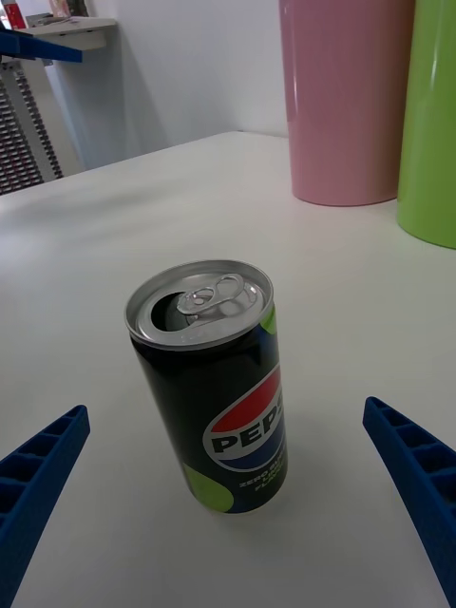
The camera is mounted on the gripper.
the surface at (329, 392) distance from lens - 21.7 cm
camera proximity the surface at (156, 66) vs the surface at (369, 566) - The surface at (369, 566)
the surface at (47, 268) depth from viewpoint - 41.6 cm
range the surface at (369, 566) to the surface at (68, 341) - 24.7 cm
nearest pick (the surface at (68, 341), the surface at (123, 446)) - The surface at (123, 446)
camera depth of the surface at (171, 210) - 51.2 cm
